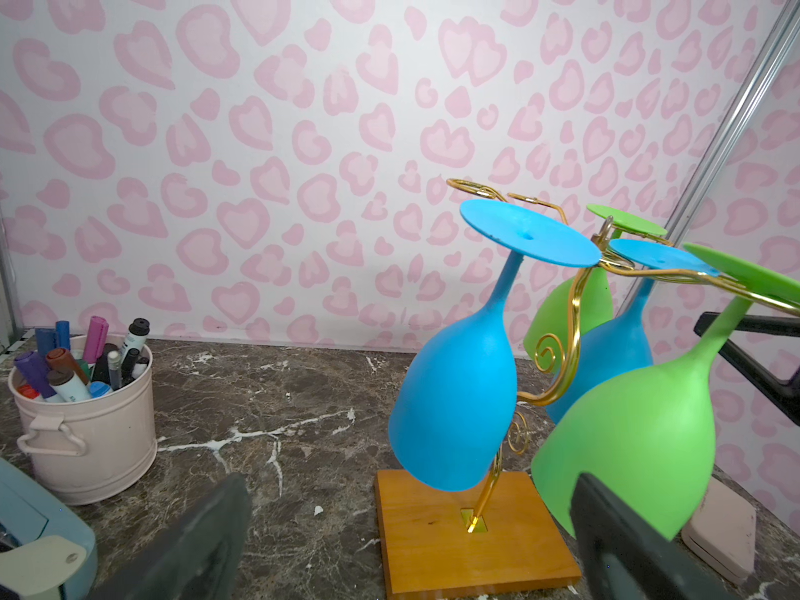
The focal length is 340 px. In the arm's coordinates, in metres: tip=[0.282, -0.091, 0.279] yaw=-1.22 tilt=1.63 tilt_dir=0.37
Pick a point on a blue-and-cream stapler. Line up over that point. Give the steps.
Blue-and-cream stapler: pixel (17, 548)
Going straight down, the gripper lands: below the image
Error right in the image: about -0.227 m
Error up in the image: about 0.094 m
Image right, in the arm's axes = (cos(yaw), sin(yaw)) = (cos(-1.22), sin(-1.22)) = (0.344, -0.939)
Image up, in the arm's axes = (-sin(yaw), cos(yaw)) = (0.939, 0.344)
Move = error right * image right + error up * image up = -0.227 * (0.344, -0.939) + 0.094 * (0.939, 0.344) = (0.010, 0.245) m
Goal = tip + move = (0.282, -0.091) + (0.010, 0.245) = (0.292, 0.154) m
Distance to move = sqrt(0.010^2 + 0.245^2) = 0.245 m
Lined up already (within 0.02 m)? 0.245 >= 0.02, so no
